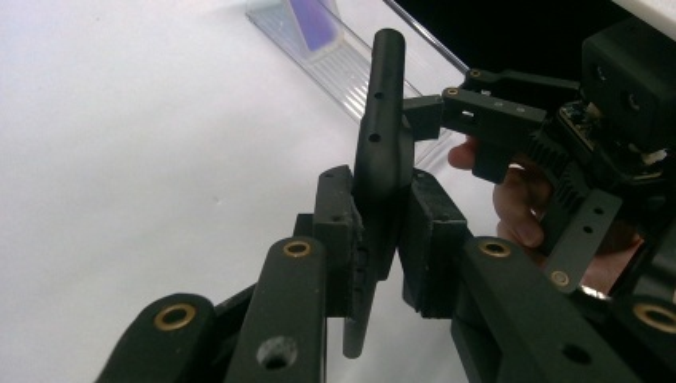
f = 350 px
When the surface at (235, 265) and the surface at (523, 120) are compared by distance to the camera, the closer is the surface at (523, 120).
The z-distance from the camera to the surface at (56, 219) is 8.3 inches.
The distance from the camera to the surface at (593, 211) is 5.3 inches.
